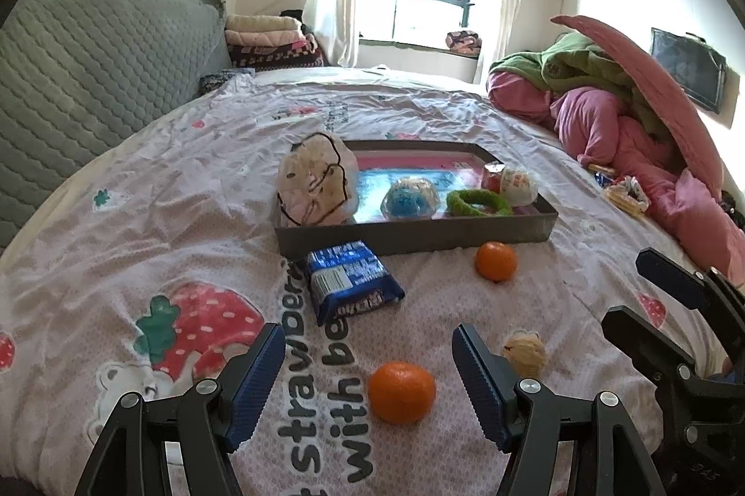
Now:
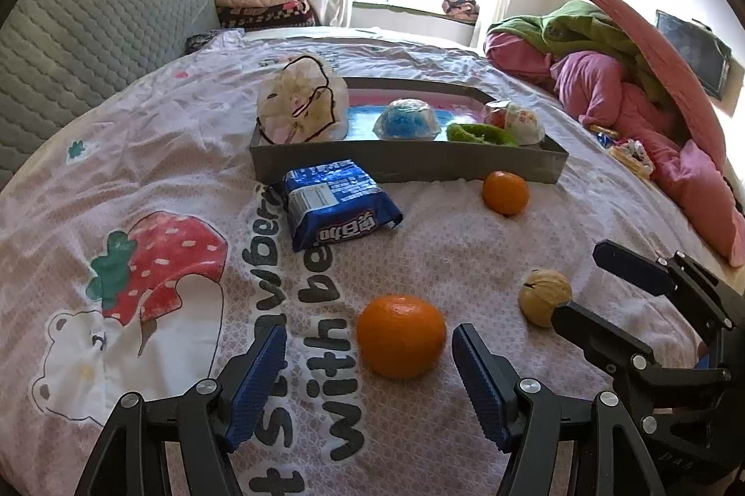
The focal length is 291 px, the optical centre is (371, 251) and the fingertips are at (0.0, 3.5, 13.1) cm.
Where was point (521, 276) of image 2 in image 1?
[503, 338]
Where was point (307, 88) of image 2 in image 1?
[321, 162]
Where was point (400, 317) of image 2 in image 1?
[400, 376]
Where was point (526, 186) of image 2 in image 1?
[514, 255]
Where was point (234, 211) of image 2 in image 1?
[265, 287]
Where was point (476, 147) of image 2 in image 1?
[472, 220]
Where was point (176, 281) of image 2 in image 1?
[223, 348]
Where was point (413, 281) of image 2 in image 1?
[413, 347]
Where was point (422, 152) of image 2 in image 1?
[423, 230]
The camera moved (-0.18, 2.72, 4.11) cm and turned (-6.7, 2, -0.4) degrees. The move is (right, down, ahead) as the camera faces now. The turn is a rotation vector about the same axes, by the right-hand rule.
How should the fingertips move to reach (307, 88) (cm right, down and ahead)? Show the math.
Same point in image 1: (321, 162)
Lens distortion: too large to triangulate
Depth by eye: about 23.2 cm
Right of the camera: about -5.9 cm
Down from the camera: about -15.0 cm
Offset = (right, down, depth) - fingertips = (-5.9, -15.0, 23.2) - (0.0, 3.5, 13.1) = (-5.9, -18.5, 10.1) cm
Would the fingertips close on that exact spot? no
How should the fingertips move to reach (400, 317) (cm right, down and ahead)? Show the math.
Same point in image 1: (400, 376)
Lens distortion: too large to triangulate
Depth by eye: about 11.6 cm
Right of the camera = (x - centre x) * depth / focal length = (400 - 371) * 11.6 / 291 = 1.2 cm
Down from the camera = (y - centre y) * depth / focal length = (317 - 251) * 11.6 / 291 = 2.6 cm
Offset = (right, down, depth) - fingertips = (1.2, 2.6, 11.6) - (0.0, 3.5, 13.1) = (1.2, -0.9, -1.5) cm
Would the fingertips close on that exact spot? maybe
